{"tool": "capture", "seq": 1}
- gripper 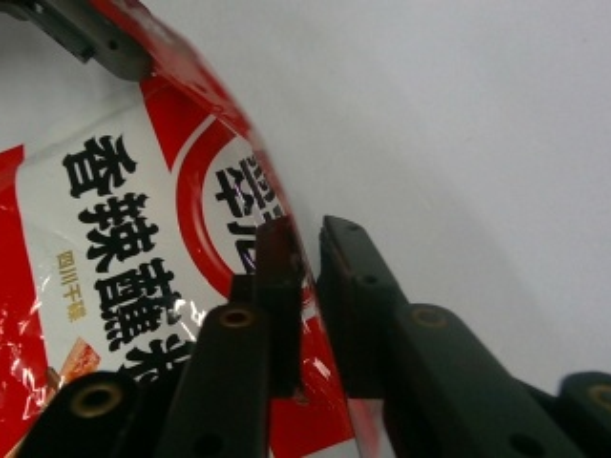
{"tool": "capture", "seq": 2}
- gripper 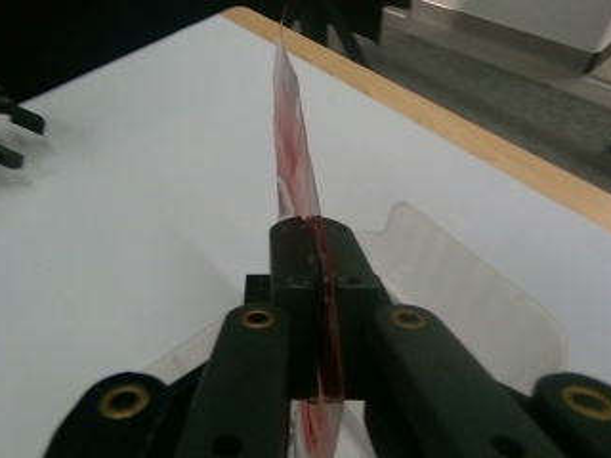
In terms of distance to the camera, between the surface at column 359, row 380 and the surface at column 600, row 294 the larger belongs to the surface at column 600, row 294.
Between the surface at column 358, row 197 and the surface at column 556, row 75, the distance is 146.1cm.
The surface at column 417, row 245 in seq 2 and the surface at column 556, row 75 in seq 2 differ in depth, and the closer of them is the surface at column 417, row 245 in seq 2.
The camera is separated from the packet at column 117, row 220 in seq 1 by 14.6cm.
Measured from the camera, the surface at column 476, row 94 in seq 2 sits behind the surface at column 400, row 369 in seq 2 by 142.6cm.
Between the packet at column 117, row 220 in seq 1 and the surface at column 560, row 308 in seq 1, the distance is 14.5cm.
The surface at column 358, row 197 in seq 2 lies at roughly 40.2cm from the camera.
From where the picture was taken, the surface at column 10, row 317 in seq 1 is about 13.5cm away.
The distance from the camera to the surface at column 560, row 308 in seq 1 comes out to 12.3cm.
